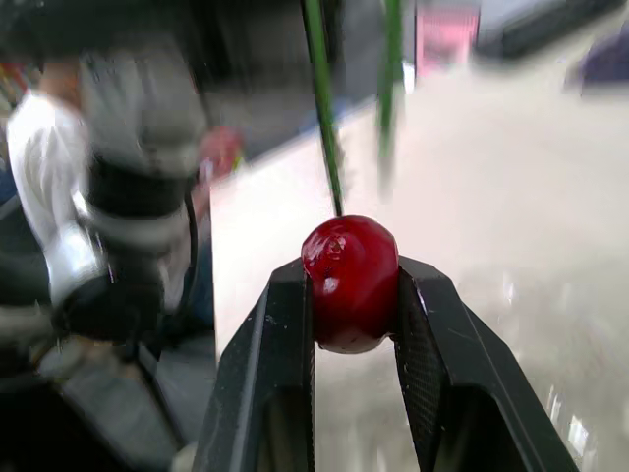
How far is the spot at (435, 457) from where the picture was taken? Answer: 2.6 inches
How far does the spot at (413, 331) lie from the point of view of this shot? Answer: 2.9 inches
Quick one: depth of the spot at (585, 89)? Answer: 17.2 inches
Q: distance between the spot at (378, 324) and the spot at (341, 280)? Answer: 0.5 inches
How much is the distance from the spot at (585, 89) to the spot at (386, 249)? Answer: 19.3 inches
